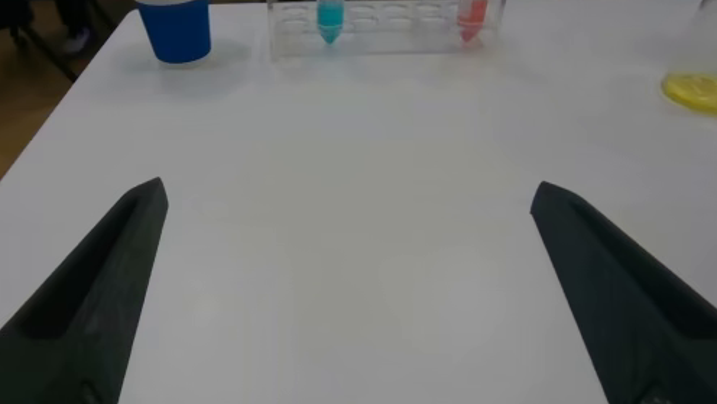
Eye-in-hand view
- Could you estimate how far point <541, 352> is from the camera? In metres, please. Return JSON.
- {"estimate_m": 0.253}
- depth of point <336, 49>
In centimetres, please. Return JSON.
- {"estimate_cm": 51.3}
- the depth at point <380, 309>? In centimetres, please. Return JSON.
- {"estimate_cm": 26.7}
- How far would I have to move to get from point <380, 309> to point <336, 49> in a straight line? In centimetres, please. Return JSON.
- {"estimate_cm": 33.6}
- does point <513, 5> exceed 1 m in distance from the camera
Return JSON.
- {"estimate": false}
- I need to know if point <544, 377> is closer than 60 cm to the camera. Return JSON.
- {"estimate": true}
